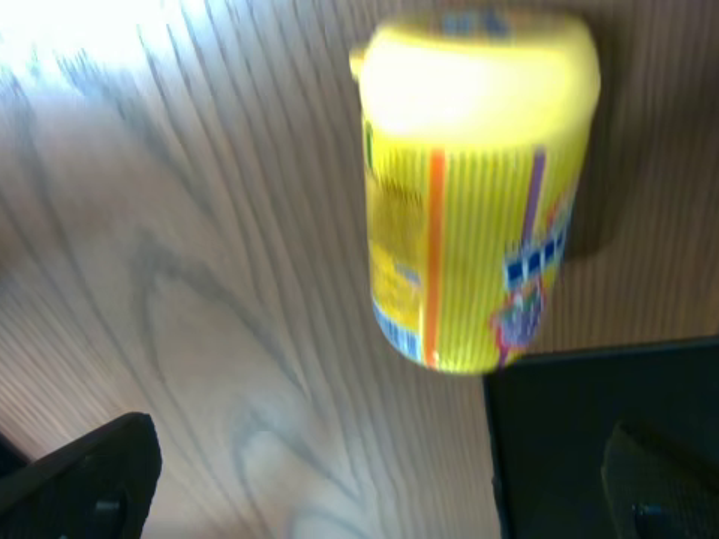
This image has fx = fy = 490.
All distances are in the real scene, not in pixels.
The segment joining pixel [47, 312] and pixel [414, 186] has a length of 0.204m.
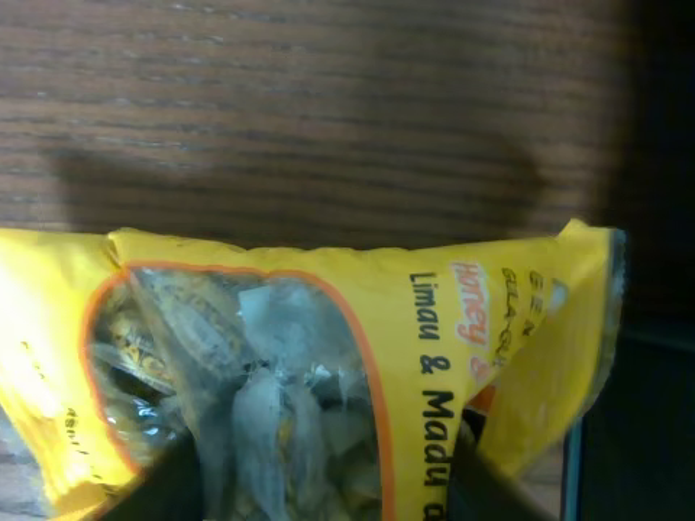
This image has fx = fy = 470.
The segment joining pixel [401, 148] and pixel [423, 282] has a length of 0.063m.
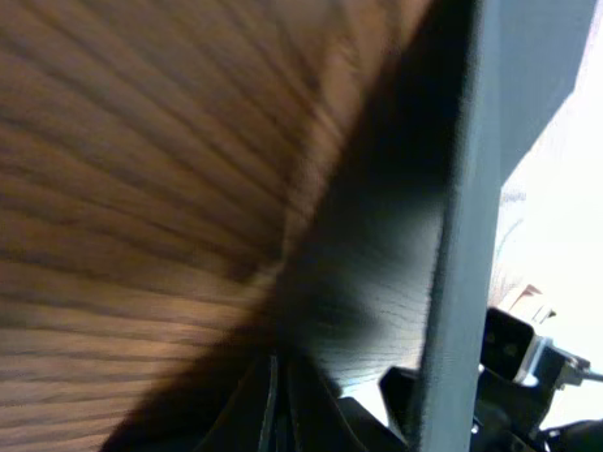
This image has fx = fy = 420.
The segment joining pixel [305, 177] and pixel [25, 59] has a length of 0.069m.
